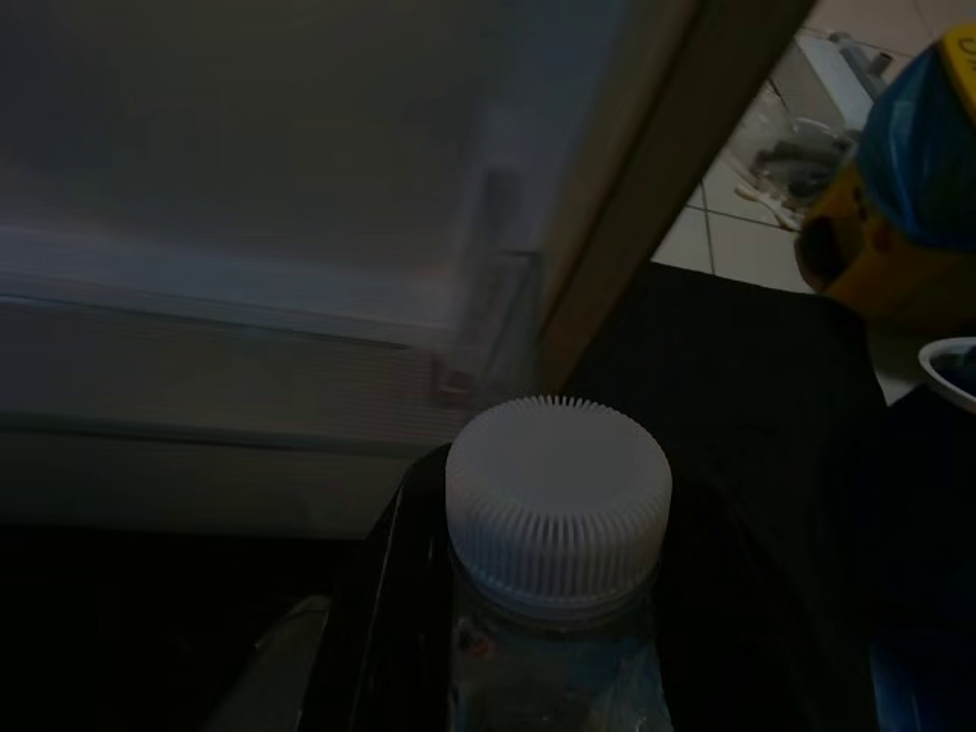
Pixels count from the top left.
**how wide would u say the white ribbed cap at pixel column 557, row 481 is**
~1.0 inches

